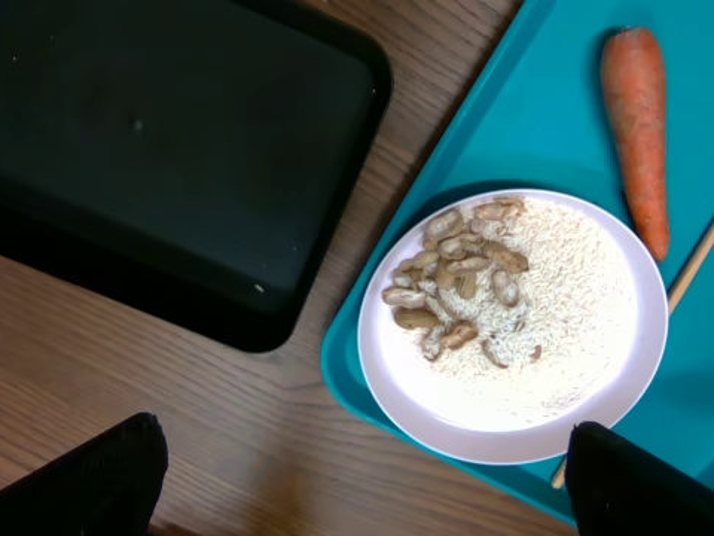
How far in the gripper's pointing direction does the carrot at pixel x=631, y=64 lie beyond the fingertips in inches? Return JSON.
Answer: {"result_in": 7}
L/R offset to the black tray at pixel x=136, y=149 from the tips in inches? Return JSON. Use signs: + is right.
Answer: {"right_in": -5}
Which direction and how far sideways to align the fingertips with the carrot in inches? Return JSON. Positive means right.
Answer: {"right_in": 5}
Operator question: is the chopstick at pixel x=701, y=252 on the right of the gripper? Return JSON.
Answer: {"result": true}
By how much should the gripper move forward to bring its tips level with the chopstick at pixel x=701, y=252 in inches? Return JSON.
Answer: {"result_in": 8}
